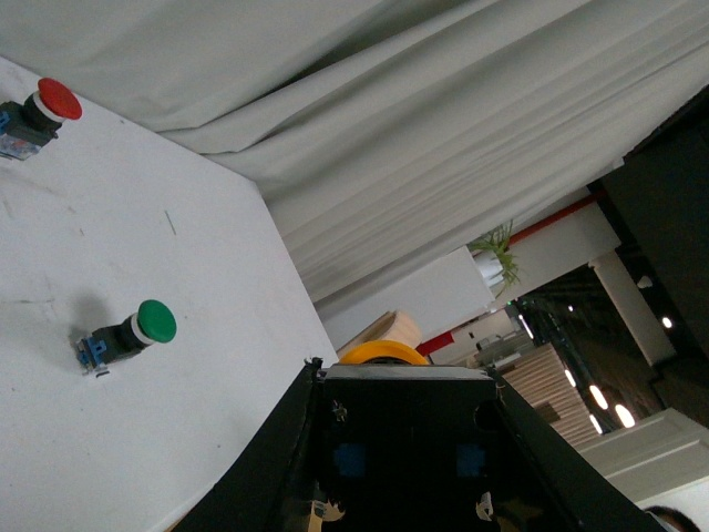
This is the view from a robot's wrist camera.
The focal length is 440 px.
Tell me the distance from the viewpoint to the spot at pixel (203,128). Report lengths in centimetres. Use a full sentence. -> The distance between the lens and the spot at pixel (203,128) is 68.4 cm.
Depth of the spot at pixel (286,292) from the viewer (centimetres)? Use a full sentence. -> Measured from the camera, the spot at pixel (286,292) is 85.4 cm away.
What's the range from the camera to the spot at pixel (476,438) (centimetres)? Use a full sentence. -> Looking through the camera, the spot at pixel (476,438) is about 8.0 cm away.
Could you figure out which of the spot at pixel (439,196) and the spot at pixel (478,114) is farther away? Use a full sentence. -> From the camera's viewpoint, the farther of the spot at pixel (439,196) and the spot at pixel (478,114) is the spot at pixel (439,196).
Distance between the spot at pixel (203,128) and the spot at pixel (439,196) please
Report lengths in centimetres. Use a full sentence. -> The straight-line distance between the spot at pixel (203,128) and the spot at pixel (439,196) is 90.2 cm.
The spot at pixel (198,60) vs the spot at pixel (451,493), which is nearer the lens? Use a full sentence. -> Comparing the spot at pixel (198,60) with the spot at pixel (451,493), the nearer to the camera is the spot at pixel (451,493).
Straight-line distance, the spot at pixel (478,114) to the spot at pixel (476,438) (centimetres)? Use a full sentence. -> The spot at pixel (478,114) and the spot at pixel (476,438) are 98.7 cm apart.
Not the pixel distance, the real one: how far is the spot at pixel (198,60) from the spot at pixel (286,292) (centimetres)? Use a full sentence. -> The segment joining the spot at pixel (198,60) and the spot at pixel (286,292) has a length of 43.7 cm.
